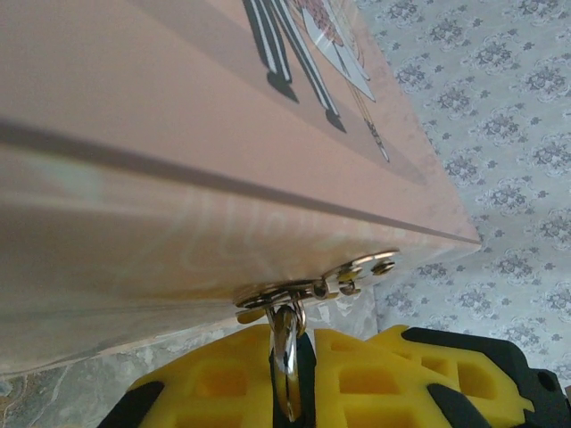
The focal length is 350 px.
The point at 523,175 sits 0.54 m from the camera.
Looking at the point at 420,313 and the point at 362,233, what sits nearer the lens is the point at 362,233.
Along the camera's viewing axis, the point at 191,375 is 0.07 m out.
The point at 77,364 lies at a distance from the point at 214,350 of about 0.12 m.
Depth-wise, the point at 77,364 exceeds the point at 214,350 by 0.08 m.
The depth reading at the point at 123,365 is 0.18 m.
